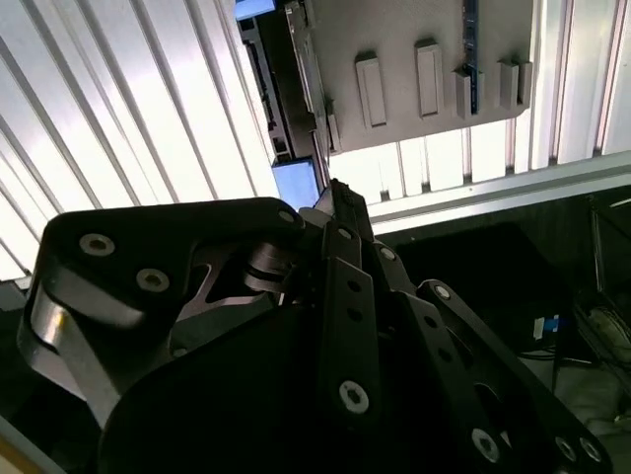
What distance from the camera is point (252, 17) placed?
0.535 feet

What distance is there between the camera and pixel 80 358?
7.1cm

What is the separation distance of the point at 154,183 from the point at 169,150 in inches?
1.51

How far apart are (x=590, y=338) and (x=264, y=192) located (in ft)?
4.01

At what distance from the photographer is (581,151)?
35.5 cm

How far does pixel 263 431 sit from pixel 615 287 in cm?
162.7

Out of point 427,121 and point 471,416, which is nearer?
point 471,416

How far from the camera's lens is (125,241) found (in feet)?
0.26

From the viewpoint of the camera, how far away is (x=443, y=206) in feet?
1.27

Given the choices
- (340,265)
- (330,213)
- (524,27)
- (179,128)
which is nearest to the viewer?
(340,265)

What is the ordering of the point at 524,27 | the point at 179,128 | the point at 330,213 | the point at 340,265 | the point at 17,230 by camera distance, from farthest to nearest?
the point at 17,230, the point at 179,128, the point at 524,27, the point at 330,213, the point at 340,265

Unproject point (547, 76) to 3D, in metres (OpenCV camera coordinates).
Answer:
(0.193, -0.131, 0.319)

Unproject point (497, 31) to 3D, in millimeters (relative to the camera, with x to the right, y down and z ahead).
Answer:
(140, -156, 295)

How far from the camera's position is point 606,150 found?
13.93 inches

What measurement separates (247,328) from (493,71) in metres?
0.32

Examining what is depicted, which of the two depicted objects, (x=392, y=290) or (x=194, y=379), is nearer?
(x=194, y=379)

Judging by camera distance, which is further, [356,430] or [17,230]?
[17,230]

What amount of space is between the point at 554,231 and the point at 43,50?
1.47m

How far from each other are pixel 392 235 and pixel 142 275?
1.32 metres

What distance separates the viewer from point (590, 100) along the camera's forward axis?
1.082 ft

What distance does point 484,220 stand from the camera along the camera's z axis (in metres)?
1.30

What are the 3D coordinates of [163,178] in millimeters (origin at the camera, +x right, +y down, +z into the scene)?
(-144, -54, 370)

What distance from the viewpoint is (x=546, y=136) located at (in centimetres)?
34.7
